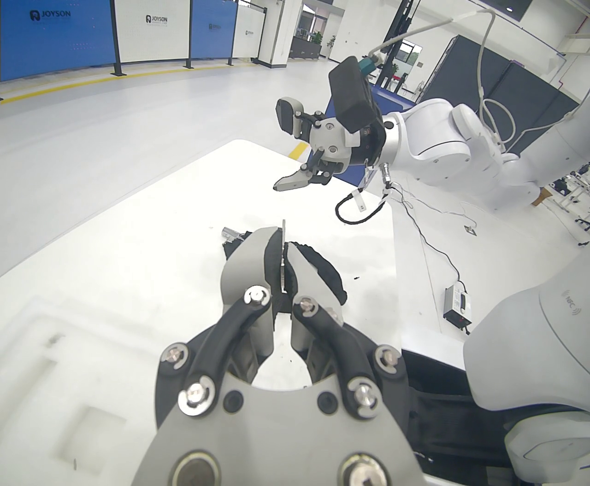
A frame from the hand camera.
Between point (453, 56) and point (386, 287), the one more in the foreground is point (386, 287).
The camera's distance to point (383, 122) comes out to 29 cm.
Of point (135, 61) and point (103, 20), the one farther from the camera is point (135, 61).
Of the two, point (295, 158) and point (304, 59), the farther is point (304, 59).
Measured in 3D, the distance from point (295, 158) to point (383, 122) is 212 cm.
